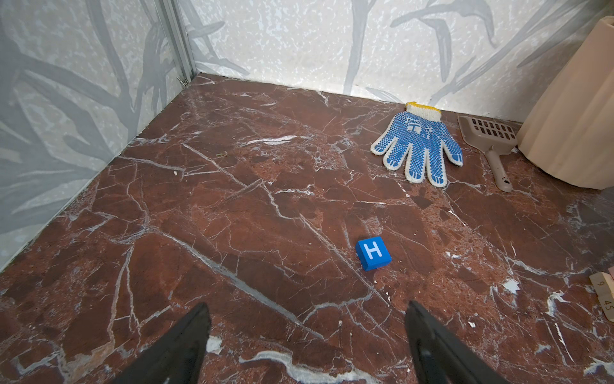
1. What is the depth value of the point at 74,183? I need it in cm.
Around 33.2 cm.
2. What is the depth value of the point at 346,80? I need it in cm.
Around 51.1 cm.
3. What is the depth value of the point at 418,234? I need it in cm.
Around 28.3 cm.
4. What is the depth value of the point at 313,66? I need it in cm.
Around 49.8 cm.
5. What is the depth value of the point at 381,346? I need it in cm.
Around 20.5 cm.
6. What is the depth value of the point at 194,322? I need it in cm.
Around 8.2 cm.
